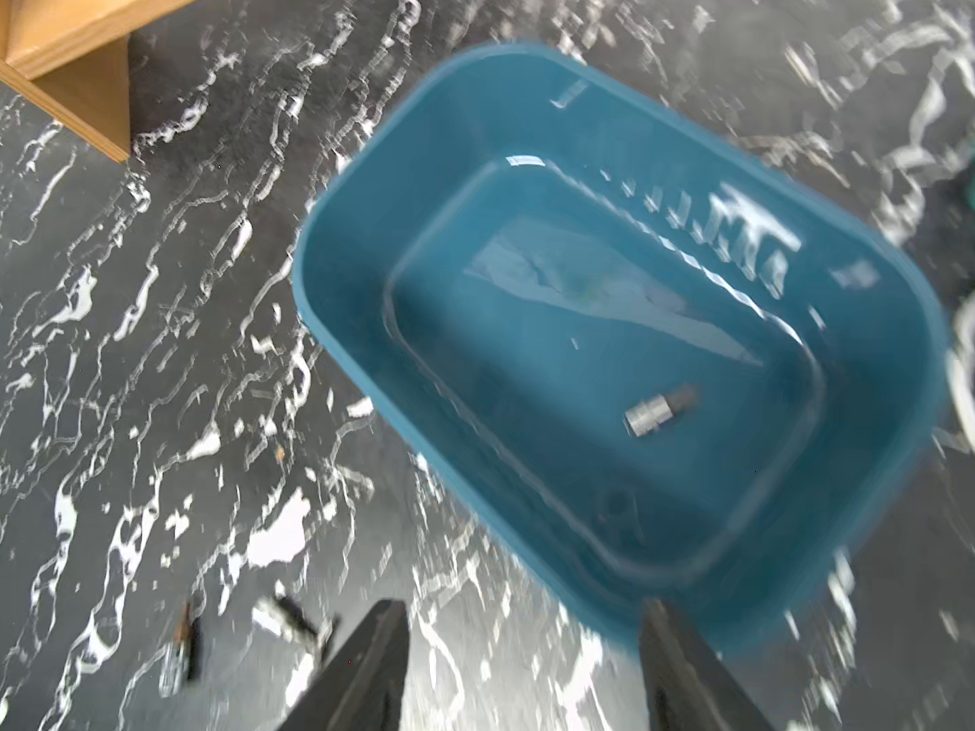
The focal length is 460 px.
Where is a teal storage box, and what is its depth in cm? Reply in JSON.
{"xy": [881, 343], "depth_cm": 17.2}
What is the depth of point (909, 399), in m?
0.152
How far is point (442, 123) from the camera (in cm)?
24.2
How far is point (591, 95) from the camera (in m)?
0.214
